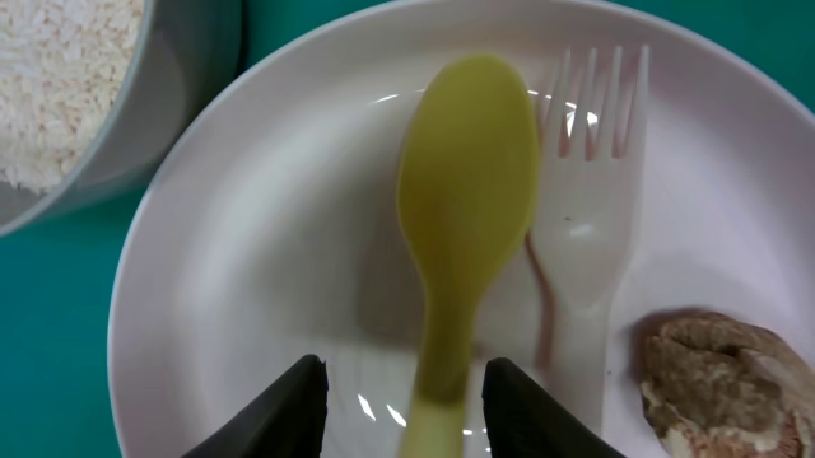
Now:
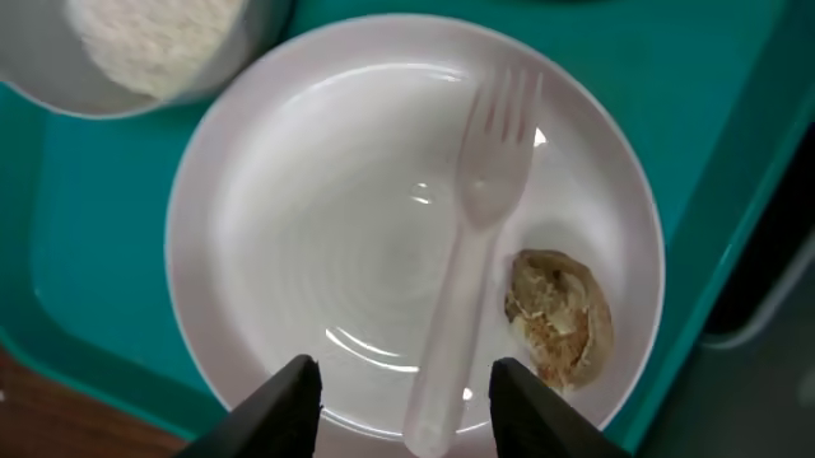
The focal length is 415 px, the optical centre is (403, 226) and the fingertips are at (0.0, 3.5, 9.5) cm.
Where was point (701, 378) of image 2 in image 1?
out of view
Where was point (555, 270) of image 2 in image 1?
[728, 347]
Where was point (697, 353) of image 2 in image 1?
out of view
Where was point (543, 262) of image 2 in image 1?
[701, 337]
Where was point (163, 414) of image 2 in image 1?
out of view
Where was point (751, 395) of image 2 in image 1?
out of view
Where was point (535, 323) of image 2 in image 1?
[707, 435]
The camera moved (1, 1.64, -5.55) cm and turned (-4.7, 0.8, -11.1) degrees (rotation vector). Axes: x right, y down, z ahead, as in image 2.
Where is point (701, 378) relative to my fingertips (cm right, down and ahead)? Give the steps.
Same point in image 1: out of view, so can't triangulate
Estimated depth ≈ 14.0 cm
Right of the camera ≈ 10.2 cm
Down from the camera ≈ 5.2 cm
From the fingertips = (right, down, depth) − fingertips = (10.2, 5.2, 14.0) − (0.0, 3.5, 9.5) = (10.2, 1.7, 4.5) cm
Between the fingers? no
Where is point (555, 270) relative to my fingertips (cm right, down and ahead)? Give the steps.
Same point in image 1: (728, 347)
Lens distortion: small
Corrected for the turn = (728, 347) rotated by (4.7, -0.8, 11.1) degrees = (686, 367)
Disparity in x = 686 − 555 = 131 px
Pixels from centre = 686 − 403 = 283 px
Depth = (focal length × move right − pixels from centre × move ahead) ÷ disparity = (415 × 1 − 283 × (-5.55)) ÷ 131 = (415 − (-1570.65)) ÷ 131 = 1985.65 ÷ 131 = 15.2 cm
Right of the camera = (x − centre x) × depth ÷ focal length = (555 − 403) × 15.2 ÷ 415 = 5.6 cm
Down from the camera = (y − centre y) × depth ÷ focal length = (270 − 226) × 15.2 ÷ 415 = 1.6 cm
From the fingertips = (right, down, depth) − fingertips = (5.6, 1.6, 15.2) − (0.0, 3.5, 9.5) = (5.6, -1.9, 5.7) cm
Between the fingers? no
